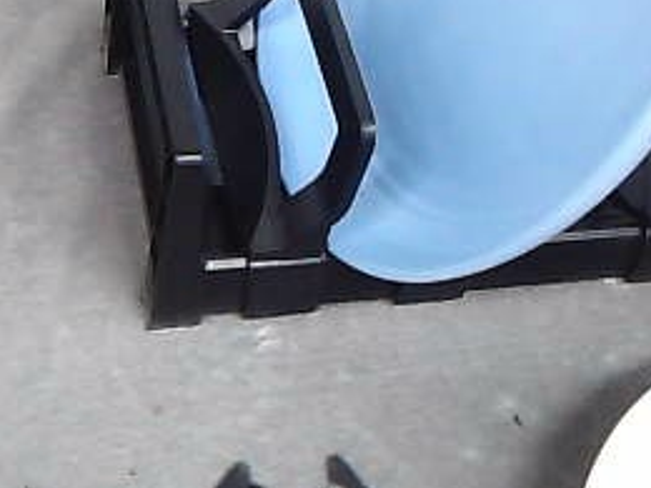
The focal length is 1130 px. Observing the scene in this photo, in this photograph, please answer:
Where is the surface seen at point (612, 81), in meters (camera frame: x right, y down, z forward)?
(0.072, -0.041, 0.288)

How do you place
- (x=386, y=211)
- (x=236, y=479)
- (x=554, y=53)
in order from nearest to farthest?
(x=236, y=479) < (x=554, y=53) < (x=386, y=211)

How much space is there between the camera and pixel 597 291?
388 millimetres

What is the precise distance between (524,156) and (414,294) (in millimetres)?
72

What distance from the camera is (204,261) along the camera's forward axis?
0.330 metres

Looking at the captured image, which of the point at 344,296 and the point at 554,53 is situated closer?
the point at 554,53

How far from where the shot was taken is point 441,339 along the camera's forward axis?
1.194 feet

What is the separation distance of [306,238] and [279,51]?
0.262 feet

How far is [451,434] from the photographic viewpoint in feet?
1.131

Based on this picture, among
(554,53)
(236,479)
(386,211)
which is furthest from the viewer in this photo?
(386,211)

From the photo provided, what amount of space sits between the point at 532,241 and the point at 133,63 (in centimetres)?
14.4

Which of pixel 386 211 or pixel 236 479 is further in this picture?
pixel 386 211

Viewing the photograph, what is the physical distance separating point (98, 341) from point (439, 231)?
0.348 feet

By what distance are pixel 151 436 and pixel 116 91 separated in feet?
0.435

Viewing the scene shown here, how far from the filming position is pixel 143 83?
33.8 centimetres

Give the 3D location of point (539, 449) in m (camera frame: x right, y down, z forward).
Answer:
(0.065, 0.062, 0.348)

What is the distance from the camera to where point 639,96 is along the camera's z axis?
270mm

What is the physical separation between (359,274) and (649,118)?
11.8 cm

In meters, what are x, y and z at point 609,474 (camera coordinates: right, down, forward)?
(0.081, 0.065, 0.328)

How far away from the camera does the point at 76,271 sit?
34.9 cm

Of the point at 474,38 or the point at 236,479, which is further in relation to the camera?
the point at 474,38

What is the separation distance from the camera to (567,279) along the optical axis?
38.3 centimetres

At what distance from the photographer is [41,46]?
40.0cm
